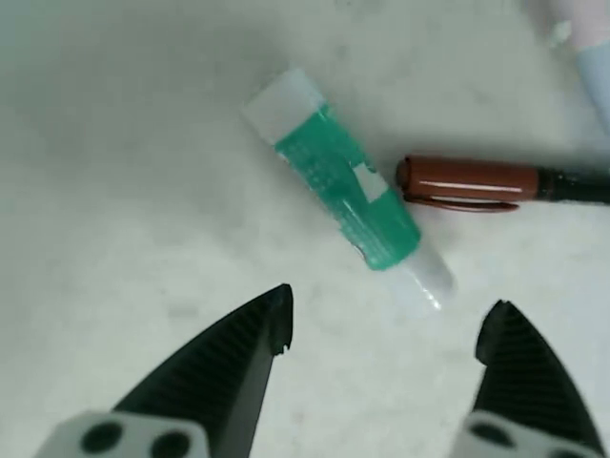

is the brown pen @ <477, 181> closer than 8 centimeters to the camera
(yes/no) No.
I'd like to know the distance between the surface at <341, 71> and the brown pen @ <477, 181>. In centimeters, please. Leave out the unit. 6
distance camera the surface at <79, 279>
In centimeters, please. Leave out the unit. 16
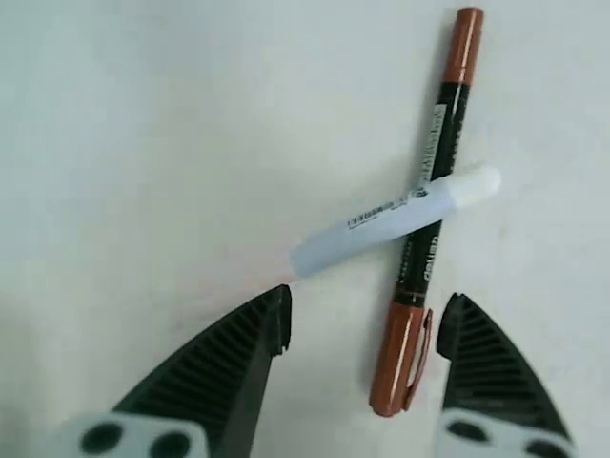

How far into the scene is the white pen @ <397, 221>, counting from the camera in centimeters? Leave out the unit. 17
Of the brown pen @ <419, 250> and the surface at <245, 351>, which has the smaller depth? surface at <245, 351>
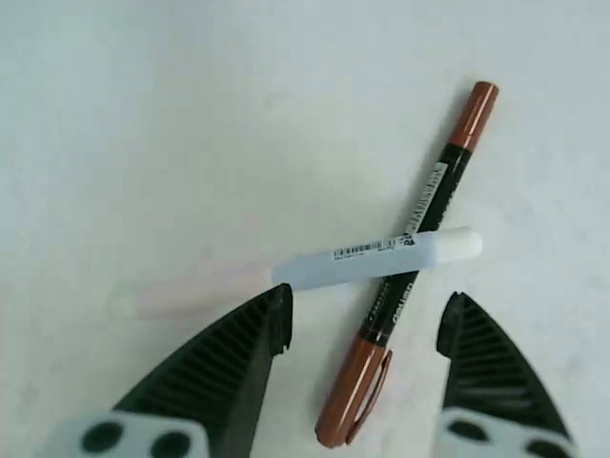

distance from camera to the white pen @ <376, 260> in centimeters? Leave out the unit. 18
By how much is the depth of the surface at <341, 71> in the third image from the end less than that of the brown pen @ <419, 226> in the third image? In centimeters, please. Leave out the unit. 4
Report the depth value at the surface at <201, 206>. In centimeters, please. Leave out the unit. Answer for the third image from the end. 16
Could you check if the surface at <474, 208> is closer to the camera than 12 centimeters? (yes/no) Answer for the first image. No.
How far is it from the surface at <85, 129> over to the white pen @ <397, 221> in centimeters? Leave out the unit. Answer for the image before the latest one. 16
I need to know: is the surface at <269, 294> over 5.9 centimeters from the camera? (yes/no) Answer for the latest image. Yes.
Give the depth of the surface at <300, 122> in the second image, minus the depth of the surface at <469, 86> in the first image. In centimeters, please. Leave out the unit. 3
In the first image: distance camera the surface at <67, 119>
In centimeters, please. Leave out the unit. 14
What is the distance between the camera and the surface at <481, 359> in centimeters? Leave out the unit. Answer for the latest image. 10
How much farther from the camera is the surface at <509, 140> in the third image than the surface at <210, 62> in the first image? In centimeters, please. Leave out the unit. 4
